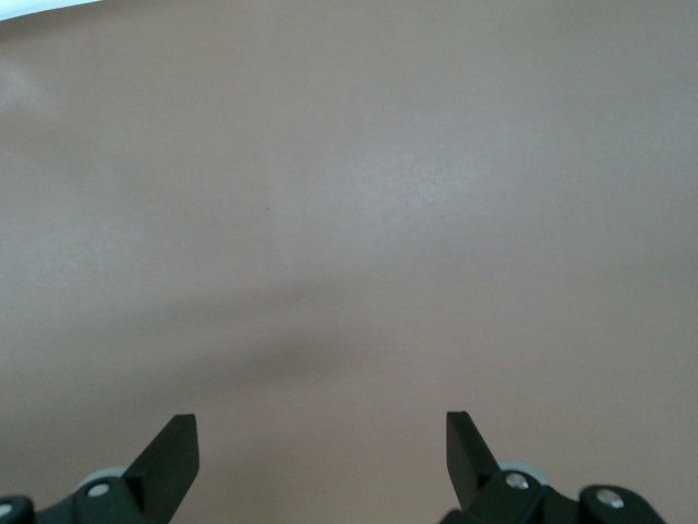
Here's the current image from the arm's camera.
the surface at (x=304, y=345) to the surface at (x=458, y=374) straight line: 22.3 cm
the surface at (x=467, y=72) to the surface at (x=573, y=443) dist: 55.1 cm
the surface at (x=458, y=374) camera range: 60.2 cm
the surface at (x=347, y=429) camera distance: 60.4 cm
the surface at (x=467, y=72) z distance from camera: 57.0 cm
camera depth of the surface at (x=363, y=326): 59.5 cm
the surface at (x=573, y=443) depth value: 61.2 cm
